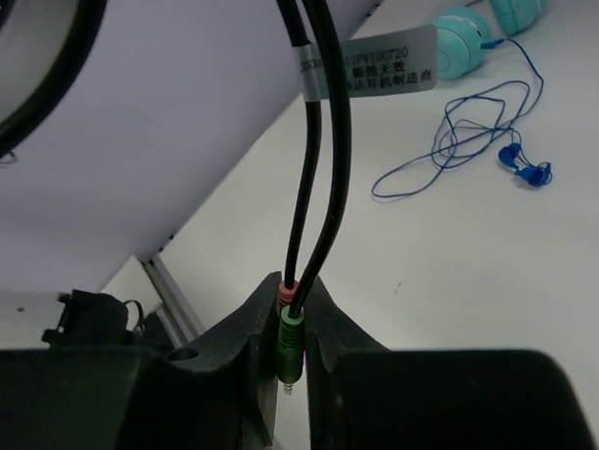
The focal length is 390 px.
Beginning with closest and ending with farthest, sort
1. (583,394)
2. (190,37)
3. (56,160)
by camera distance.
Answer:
(583,394) < (56,160) < (190,37)

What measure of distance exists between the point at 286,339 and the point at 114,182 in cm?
64.9

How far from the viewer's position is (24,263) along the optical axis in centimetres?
64.2

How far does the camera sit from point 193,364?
2.67 inches

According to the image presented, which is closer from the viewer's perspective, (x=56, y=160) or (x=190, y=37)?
(x=56, y=160)

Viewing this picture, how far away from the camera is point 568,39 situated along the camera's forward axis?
437mm

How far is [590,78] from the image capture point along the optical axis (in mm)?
392

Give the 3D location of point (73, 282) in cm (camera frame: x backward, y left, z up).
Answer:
(-69.2, 40.1, -10.2)

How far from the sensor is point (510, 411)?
0.030 m

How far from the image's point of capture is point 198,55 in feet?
2.228

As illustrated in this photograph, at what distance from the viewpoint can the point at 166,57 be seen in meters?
0.654

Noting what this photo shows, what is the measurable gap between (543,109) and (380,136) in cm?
19.4

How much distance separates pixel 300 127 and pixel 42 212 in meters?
0.443

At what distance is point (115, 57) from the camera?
61.5 centimetres

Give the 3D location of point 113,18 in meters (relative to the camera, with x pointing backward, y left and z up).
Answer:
(-0.597, 0.282, 0.314)

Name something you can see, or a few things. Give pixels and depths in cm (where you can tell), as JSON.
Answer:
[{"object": "cable", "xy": [312, 140]}, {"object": "white printed label", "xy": [369, 65], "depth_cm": 9.3}, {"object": "blue earbuds", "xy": [527, 169], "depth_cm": 35.7}]

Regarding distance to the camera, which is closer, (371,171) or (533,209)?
(533,209)
